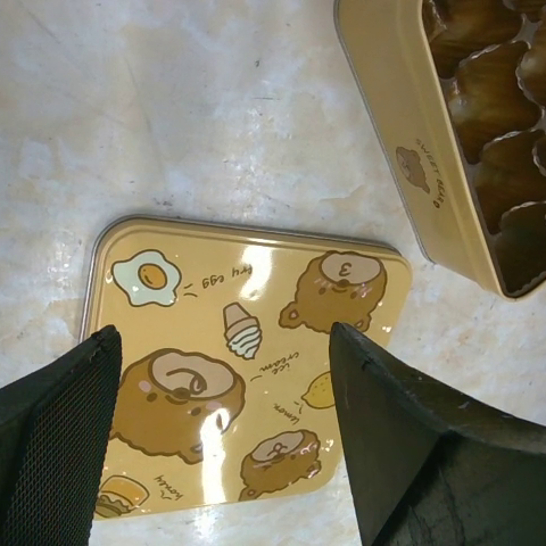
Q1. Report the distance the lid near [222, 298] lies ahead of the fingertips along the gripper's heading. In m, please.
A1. About 0.073 m.

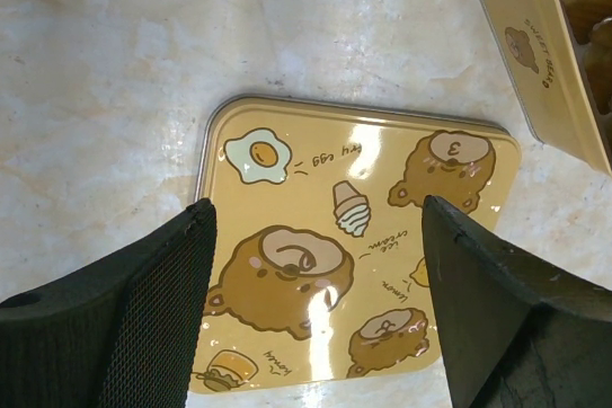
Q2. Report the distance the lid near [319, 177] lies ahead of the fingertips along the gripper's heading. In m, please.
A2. About 0.070 m.

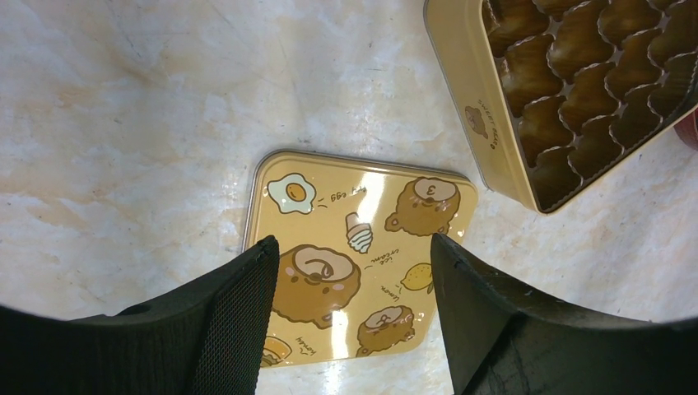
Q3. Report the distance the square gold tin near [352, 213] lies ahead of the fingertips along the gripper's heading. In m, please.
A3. About 0.081 m.

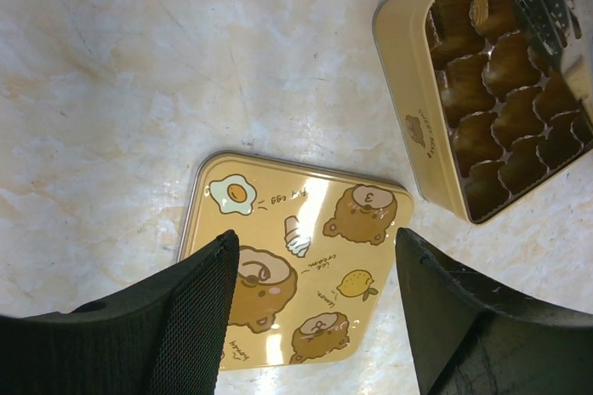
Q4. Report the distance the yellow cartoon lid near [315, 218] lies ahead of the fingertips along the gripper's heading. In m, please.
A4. About 0.088 m.

